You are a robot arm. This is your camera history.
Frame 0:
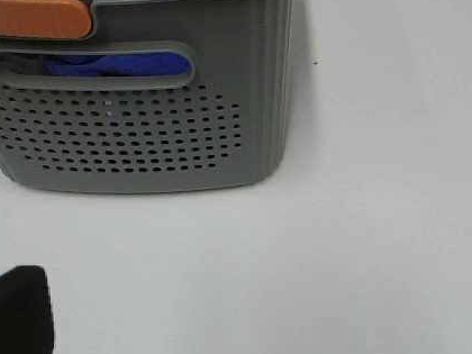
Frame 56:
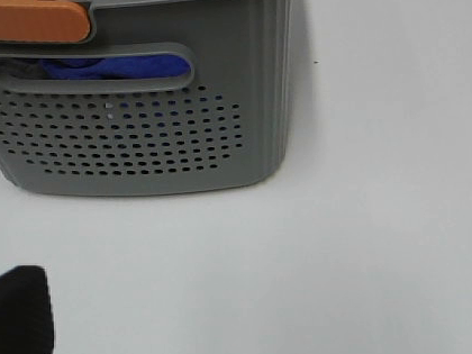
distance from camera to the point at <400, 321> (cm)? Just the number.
37.3
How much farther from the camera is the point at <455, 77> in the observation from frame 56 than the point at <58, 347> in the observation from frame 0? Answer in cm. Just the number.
14.2
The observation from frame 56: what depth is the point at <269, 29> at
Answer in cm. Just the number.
32.9
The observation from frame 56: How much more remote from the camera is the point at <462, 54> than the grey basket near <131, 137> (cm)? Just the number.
15.1
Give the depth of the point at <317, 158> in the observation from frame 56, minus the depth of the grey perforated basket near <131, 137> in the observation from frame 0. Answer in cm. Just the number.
7.6
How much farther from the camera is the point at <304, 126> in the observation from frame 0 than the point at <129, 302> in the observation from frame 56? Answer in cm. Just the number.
9.7
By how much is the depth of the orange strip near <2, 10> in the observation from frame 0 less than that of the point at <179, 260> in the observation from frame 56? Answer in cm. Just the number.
11.6
